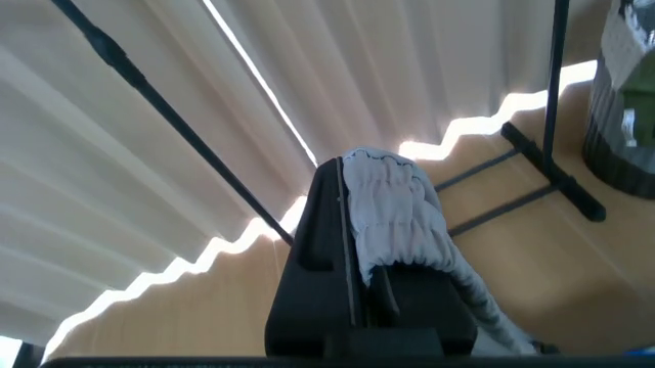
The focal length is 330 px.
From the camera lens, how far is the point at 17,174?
94.0 centimetres

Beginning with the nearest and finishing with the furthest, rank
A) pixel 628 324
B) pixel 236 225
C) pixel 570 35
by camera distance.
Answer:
pixel 628 324
pixel 570 35
pixel 236 225

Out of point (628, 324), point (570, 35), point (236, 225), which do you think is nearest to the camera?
point (628, 324)

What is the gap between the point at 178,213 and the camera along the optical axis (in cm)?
118.5

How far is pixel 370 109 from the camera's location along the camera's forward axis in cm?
103.0

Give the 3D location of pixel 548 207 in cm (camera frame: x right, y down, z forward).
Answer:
(63.5, 5.7, 93.3)

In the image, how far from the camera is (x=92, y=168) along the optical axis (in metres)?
0.984

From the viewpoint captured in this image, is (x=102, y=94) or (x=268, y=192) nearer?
(x=102, y=94)

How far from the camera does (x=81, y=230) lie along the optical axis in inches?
44.51

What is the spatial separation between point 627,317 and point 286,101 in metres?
0.971

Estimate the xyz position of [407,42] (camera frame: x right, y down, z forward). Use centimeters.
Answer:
(22.9, -39.0, 89.8)

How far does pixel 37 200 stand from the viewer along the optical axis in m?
1.011

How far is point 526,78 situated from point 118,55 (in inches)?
44.94

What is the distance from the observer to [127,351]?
4.061 feet

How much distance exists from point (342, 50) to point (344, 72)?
0.061 metres

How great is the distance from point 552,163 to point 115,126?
1238 millimetres

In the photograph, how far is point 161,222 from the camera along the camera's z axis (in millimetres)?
1187

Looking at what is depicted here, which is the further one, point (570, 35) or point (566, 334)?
point (570, 35)

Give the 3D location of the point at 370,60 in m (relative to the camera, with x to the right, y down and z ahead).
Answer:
(0.138, -0.361, 0.955)

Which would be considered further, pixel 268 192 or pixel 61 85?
pixel 268 192

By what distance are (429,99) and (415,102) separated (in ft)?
0.144

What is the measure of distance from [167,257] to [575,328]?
1.315 meters

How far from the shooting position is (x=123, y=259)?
50.14 inches
